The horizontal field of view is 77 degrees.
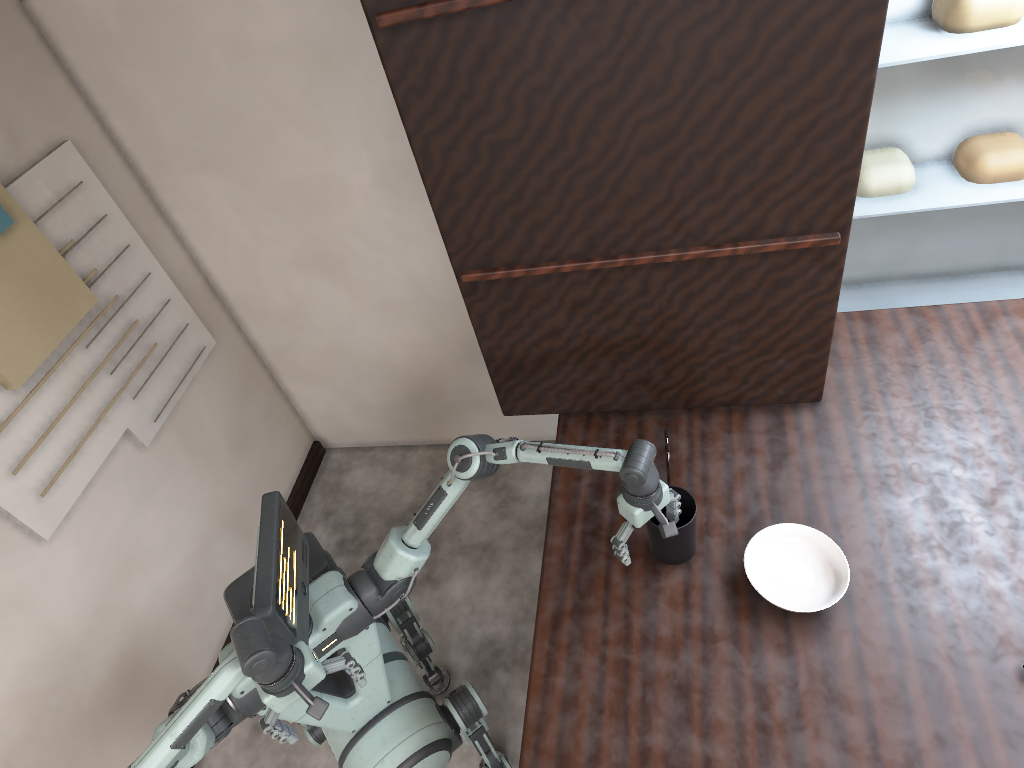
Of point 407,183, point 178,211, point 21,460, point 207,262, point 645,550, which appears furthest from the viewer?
point 207,262

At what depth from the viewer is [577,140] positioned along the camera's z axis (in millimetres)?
1119

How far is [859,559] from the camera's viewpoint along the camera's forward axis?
1.225 meters

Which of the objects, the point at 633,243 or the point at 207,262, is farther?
the point at 207,262

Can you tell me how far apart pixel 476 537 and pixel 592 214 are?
1674 millimetres

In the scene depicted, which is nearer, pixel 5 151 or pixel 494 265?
pixel 494 265

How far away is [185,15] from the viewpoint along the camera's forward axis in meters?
1.739

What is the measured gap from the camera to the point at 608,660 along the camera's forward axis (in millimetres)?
1196

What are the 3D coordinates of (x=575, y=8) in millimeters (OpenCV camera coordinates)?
(96, -566, 971)

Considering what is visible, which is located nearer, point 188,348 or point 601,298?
point 601,298

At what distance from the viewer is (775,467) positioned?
1404 mm

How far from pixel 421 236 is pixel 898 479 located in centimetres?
153.9

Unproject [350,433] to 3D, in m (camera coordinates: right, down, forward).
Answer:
(-0.754, 0.231, 3.009)

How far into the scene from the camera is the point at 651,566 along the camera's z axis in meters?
1.307

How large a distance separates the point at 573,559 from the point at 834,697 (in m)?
0.519

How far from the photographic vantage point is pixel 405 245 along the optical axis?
219.0 centimetres

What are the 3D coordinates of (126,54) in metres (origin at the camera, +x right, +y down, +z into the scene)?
(-1.100, -0.940, 1.839)

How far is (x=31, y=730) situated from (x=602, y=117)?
6.721 feet

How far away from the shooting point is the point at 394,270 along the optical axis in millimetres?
2274

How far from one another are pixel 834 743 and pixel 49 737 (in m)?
1.933

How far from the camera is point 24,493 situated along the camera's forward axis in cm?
168.6

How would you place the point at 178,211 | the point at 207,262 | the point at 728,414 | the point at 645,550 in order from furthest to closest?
the point at 207,262 > the point at 178,211 > the point at 728,414 > the point at 645,550

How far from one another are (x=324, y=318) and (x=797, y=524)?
185.9 centimetres
